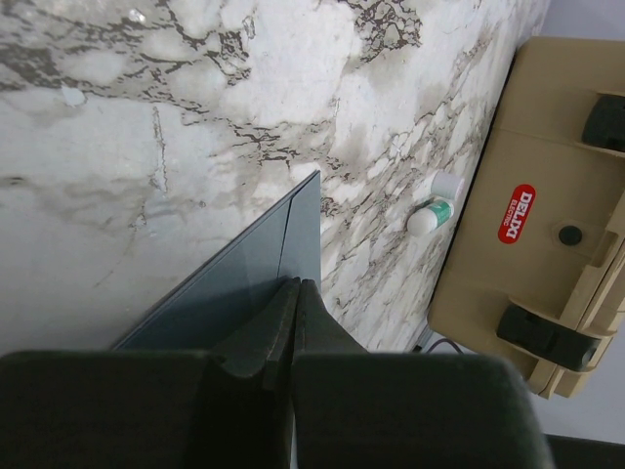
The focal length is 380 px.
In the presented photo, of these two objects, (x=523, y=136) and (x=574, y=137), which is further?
(x=523, y=136)

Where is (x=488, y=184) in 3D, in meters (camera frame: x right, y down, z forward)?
(0.226, -0.072, 0.498)

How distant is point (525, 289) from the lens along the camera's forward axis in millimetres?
490

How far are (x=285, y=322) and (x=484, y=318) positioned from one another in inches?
19.63

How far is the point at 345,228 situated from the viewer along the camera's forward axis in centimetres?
18.2

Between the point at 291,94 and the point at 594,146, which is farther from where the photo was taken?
the point at 594,146

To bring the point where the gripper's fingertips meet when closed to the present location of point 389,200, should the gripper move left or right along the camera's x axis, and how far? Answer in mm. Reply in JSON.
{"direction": "right", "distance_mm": 50}

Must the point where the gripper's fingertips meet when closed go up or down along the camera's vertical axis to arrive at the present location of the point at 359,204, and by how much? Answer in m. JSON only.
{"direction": "up", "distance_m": 0.036}

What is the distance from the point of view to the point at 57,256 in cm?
6.8

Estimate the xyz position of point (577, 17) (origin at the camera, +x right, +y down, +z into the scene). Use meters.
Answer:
(0.412, -0.349, 0.596)

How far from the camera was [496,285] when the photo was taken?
0.512 m

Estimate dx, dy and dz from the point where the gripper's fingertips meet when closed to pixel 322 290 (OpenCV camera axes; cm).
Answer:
(1.0, 0.6, 3.7)

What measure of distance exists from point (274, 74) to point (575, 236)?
47.2 centimetres

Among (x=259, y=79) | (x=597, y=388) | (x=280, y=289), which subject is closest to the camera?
(x=259, y=79)

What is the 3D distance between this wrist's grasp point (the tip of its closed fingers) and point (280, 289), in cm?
2.1

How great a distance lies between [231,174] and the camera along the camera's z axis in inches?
3.96

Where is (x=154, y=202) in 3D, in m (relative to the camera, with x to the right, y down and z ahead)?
(-0.035, -0.008, 0.082)

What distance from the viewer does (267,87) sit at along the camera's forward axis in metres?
0.100

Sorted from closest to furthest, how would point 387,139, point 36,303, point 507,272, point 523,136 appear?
point 36,303
point 387,139
point 523,136
point 507,272

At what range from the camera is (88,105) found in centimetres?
6.4

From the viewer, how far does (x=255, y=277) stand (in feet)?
0.416

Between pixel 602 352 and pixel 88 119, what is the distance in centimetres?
59.3

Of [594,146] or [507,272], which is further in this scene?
[507,272]

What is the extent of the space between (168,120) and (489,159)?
1.612ft

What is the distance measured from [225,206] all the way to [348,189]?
0.256ft

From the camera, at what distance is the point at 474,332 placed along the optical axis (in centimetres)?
54.0
